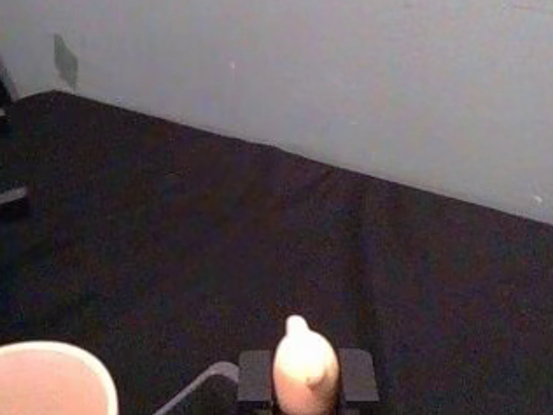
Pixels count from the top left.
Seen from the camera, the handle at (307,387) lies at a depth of 6 in.
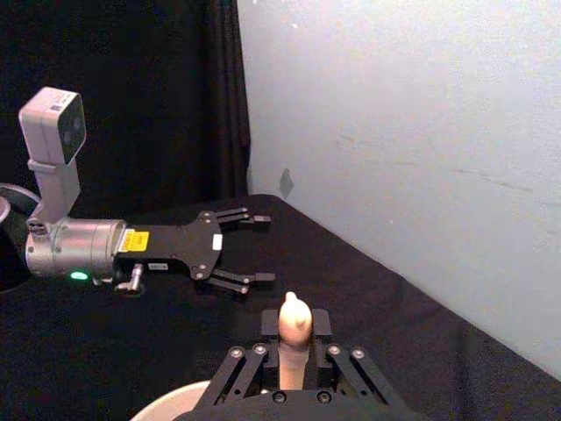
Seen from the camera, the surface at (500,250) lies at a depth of 15 in.
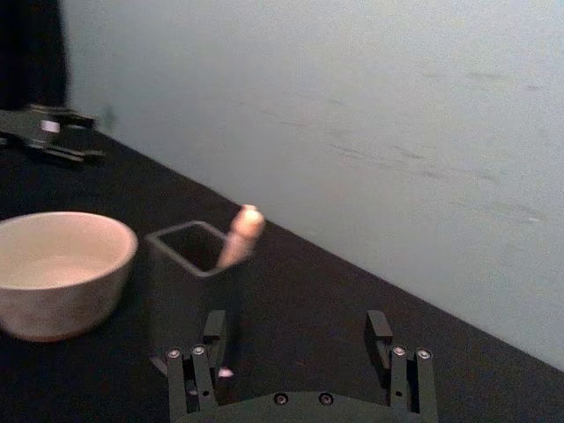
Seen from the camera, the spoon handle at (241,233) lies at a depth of 10 in.
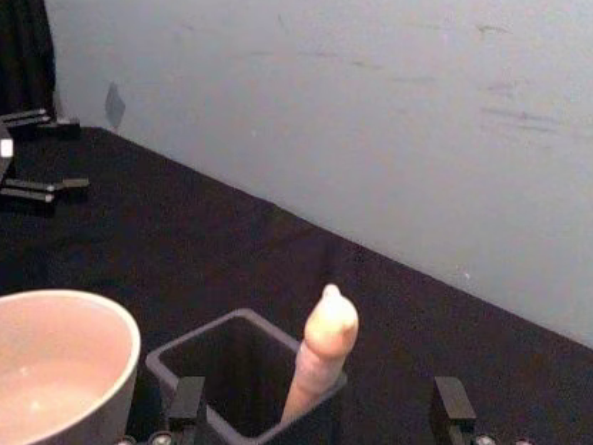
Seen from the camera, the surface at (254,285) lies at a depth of 20 in.
